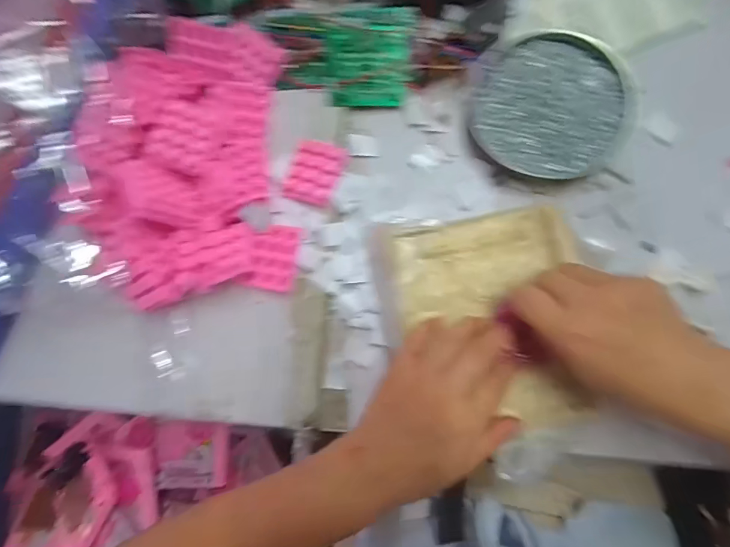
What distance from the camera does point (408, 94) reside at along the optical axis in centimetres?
36.7

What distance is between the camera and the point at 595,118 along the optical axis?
336 millimetres

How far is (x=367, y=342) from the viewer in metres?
0.35

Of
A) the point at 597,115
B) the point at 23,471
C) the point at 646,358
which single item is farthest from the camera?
the point at 23,471

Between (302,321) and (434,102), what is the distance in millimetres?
241

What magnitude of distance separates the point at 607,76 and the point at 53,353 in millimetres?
621

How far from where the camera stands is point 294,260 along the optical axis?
0.36 m

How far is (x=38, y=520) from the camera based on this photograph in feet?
2.54

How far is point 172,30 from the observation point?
36.4 centimetres

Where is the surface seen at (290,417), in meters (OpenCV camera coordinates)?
(-0.065, 0.126, 0.334)

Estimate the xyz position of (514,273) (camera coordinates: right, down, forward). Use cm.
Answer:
(12.4, 0.0, 31.3)

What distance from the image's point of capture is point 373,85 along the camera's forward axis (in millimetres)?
369

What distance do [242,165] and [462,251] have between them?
20.8 cm

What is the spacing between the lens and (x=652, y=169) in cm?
33.3

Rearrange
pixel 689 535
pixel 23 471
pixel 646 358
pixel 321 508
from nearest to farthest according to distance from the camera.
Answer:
pixel 646 358 → pixel 321 508 → pixel 689 535 → pixel 23 471

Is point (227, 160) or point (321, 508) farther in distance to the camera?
point (227, 160)

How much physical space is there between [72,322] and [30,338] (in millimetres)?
38

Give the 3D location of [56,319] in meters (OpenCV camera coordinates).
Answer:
(-0.324, 0.048, 0.414)

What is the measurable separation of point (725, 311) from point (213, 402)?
17.78 inches

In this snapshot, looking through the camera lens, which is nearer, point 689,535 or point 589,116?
point 589,116

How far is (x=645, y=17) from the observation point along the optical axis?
355 millimetres

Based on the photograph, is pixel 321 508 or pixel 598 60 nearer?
pixel 321 508

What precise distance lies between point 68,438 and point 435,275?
0.80 meters
